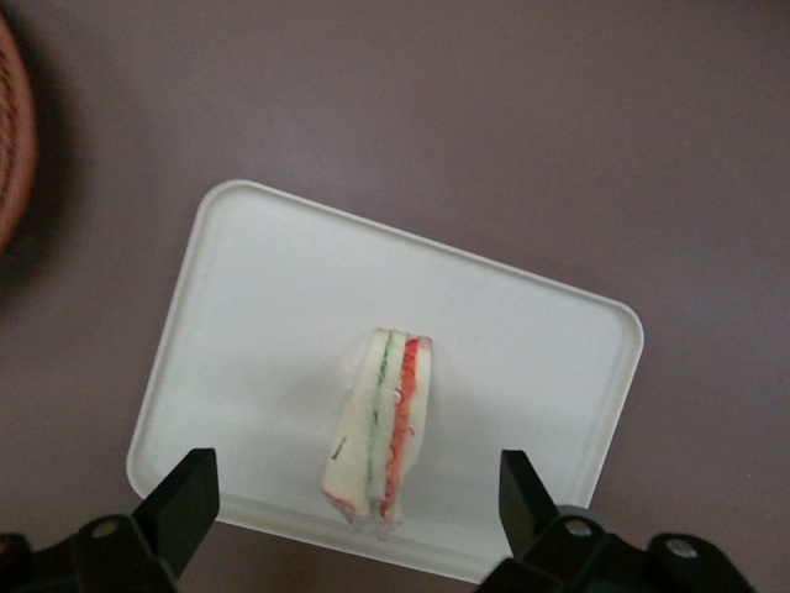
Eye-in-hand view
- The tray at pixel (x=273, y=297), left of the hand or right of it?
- Left.
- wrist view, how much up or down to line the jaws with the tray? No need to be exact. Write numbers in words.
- Twenty millimetres up.
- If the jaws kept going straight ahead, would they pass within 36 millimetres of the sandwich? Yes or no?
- No.
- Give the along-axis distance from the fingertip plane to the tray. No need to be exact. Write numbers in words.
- Two hundred twenty-six millimetres.
